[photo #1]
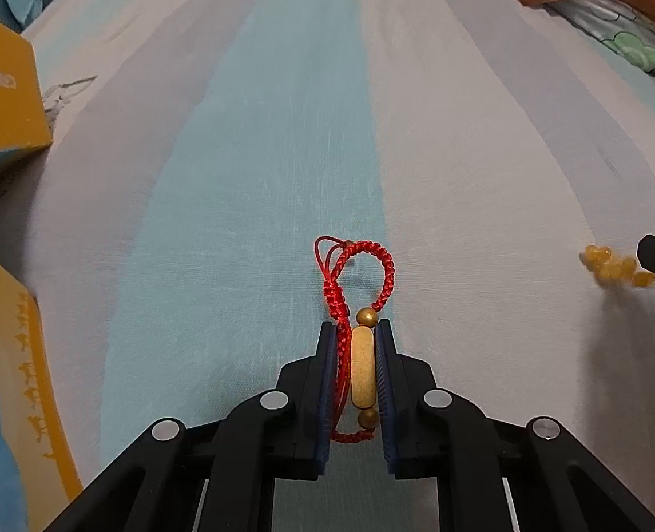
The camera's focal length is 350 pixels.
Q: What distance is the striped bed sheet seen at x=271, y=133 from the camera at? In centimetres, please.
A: 24.1
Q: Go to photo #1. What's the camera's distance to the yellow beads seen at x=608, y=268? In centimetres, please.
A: 17.3
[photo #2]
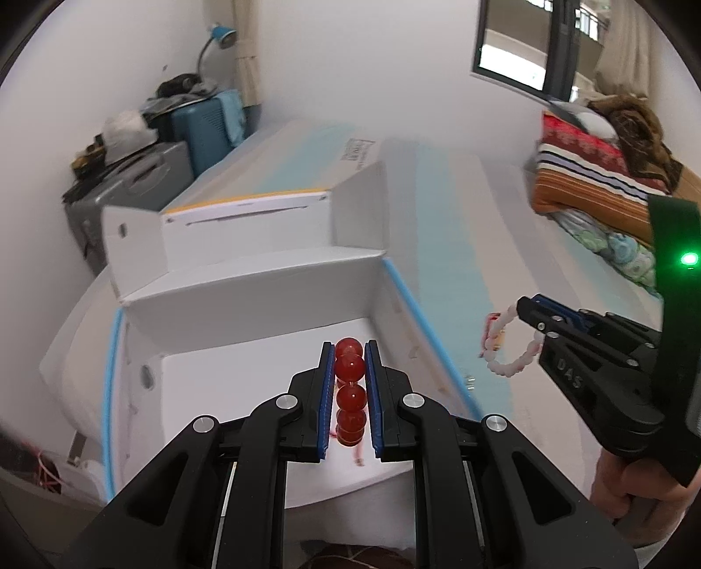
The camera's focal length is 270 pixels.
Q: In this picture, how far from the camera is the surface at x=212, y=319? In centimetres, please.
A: 30.5
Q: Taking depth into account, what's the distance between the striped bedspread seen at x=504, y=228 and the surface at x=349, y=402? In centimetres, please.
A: 77.2
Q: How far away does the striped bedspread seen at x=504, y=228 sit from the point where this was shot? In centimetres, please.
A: 68.7
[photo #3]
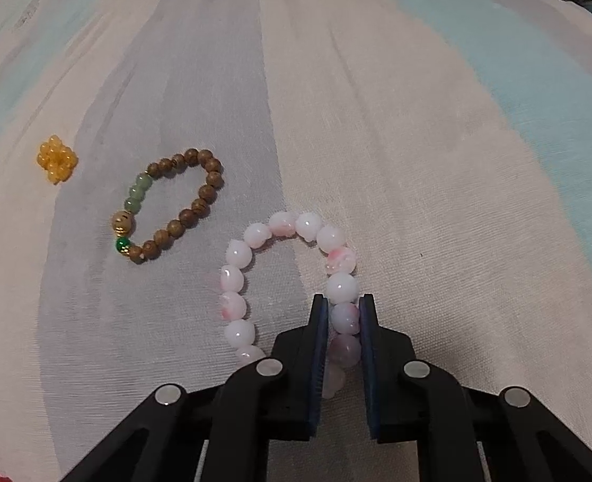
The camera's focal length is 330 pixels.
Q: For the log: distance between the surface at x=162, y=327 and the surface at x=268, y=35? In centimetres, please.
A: 23.3
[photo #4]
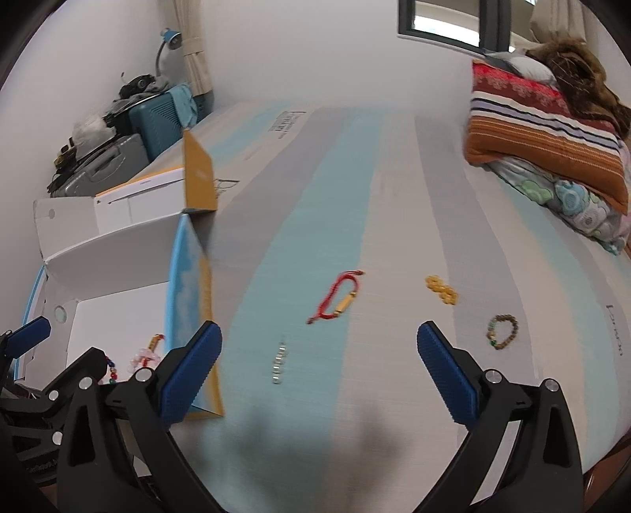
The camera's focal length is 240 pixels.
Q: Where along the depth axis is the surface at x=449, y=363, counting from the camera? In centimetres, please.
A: 7.7
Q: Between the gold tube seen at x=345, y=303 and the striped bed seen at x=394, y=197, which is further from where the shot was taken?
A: striped bed
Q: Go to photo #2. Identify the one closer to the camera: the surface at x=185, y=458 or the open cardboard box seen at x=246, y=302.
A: surface at x=185, y=458
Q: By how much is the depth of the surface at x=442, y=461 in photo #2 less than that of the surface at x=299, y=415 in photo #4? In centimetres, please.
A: 17.3
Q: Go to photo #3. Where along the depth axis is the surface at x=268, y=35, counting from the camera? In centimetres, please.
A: 23.4
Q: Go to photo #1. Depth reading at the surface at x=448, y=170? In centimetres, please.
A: 22.0
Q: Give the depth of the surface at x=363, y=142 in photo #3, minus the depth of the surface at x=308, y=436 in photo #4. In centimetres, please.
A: -4.2
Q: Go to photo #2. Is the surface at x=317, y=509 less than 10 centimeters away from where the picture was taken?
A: no
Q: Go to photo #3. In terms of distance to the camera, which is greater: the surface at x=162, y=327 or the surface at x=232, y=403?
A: surface at x=162, y=327
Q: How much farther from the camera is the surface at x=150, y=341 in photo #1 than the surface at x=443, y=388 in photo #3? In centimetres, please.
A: 9.4
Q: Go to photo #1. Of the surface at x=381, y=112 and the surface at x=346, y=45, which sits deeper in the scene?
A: surface at x=346, y=45
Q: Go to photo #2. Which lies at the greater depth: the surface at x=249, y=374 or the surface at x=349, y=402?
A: surface at x=249, y=374
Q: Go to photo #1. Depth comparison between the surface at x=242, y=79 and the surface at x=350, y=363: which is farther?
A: surface at x=242, y=79
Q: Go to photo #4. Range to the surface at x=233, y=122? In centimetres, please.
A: 89.7
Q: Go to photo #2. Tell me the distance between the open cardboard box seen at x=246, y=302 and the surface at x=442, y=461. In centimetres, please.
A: 29.4
